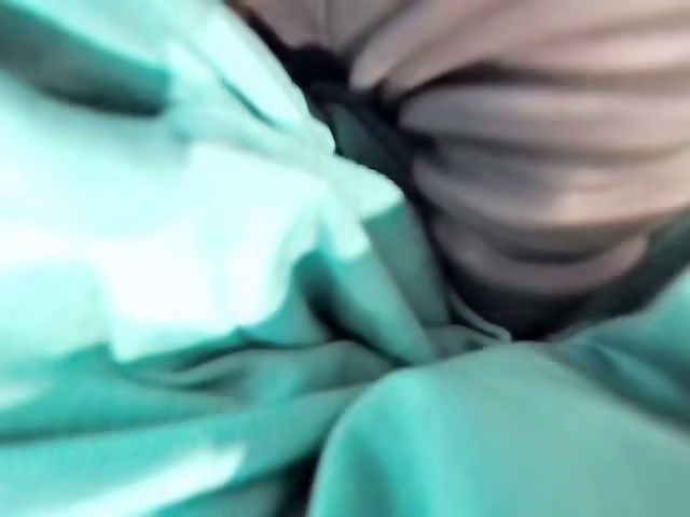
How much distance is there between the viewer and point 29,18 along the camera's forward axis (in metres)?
0.07

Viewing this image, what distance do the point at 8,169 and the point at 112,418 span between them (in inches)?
2.38

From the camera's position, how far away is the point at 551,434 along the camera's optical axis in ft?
0.20

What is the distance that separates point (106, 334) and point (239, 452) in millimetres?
36

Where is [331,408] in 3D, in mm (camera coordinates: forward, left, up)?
(68, 4, -26)

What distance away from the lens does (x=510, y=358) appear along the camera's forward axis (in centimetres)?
8.9

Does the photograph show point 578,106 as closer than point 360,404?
No

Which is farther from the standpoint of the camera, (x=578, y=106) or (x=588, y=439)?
(x=578, y=106)

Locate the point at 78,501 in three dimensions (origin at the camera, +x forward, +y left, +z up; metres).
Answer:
(0.058, 0.048, -0.039)

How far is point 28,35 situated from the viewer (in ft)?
0.23

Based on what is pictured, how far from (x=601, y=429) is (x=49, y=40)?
13.9 cm

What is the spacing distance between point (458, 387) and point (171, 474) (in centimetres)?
5.7

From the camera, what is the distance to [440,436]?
60 mm

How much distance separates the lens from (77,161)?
82mm

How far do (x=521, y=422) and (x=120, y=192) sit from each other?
10.4 centimetres

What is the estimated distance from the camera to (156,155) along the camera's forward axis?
3.29 inches

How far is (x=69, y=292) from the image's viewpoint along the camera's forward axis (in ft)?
0.22

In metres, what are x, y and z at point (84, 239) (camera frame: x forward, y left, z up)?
(0.077, 0.061, 0.009)

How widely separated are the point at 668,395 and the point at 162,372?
12.7 centimetres

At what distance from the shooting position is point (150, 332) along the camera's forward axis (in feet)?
0.23

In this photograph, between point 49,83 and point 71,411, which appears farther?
point 49,83
